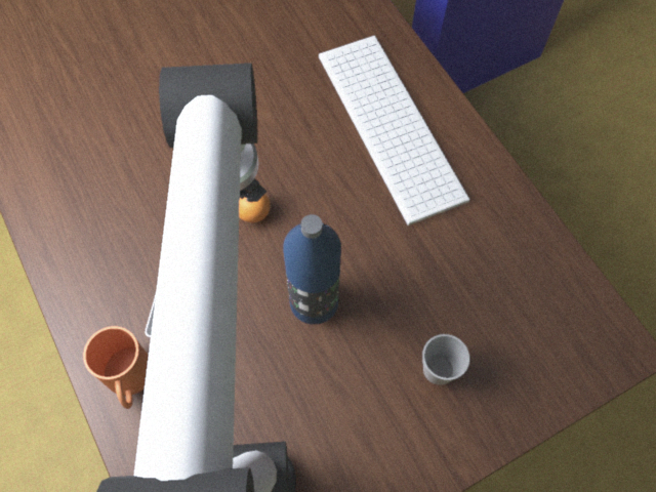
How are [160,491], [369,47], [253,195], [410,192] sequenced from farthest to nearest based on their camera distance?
[369,47], [410,192], [253,195], [160,491]

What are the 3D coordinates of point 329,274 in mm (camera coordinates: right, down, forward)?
(2, 43, 1078)

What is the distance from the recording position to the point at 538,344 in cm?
125.4

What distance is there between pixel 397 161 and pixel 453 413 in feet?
1.613

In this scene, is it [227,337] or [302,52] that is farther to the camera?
[302,52]

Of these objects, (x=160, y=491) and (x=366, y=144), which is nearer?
(x=160, y=491)

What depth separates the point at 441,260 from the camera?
52.00 inches

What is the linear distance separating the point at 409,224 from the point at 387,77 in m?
0.336

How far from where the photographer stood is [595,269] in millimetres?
1316

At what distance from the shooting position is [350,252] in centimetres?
132.7

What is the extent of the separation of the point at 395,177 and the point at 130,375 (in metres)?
0.607

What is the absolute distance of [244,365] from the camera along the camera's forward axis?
4.053ft

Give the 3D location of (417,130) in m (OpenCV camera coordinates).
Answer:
(0.179, -0.230, 1.421)

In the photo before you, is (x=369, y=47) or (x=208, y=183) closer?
(x=208, y=183)

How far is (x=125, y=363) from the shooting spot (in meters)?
1.232

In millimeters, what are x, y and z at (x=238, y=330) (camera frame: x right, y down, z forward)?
(-159, 150, 1262)

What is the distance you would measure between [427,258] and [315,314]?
0.250 metres

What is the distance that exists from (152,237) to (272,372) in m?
0.348

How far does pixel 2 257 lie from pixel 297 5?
3.832ft

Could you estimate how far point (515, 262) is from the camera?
132.0 centimetres

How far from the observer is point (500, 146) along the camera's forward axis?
142.7 centimetres

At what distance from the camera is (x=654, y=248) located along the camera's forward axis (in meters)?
2.112

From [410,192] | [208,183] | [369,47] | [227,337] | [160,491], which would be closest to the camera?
[160,491]
